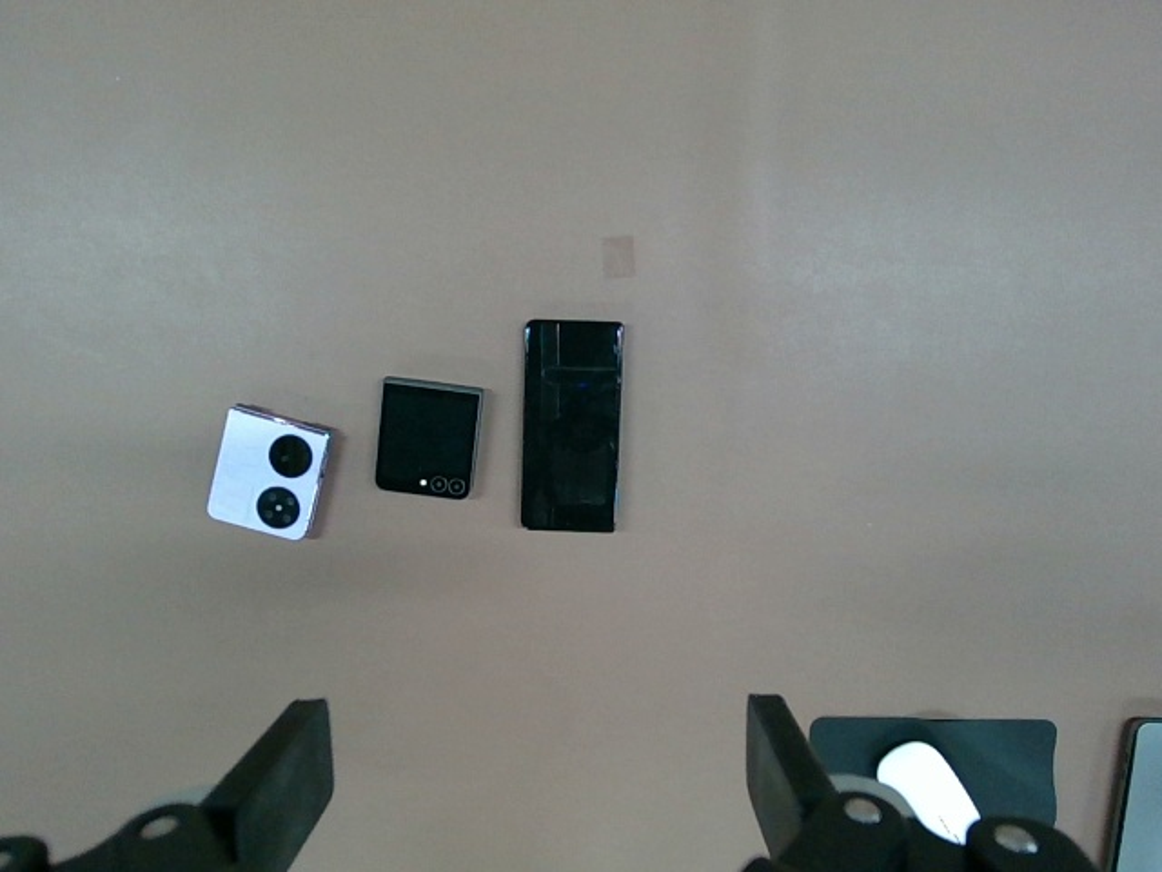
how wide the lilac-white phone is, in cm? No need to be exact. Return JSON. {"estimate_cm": 8}
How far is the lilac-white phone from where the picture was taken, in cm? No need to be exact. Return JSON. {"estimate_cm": 52}
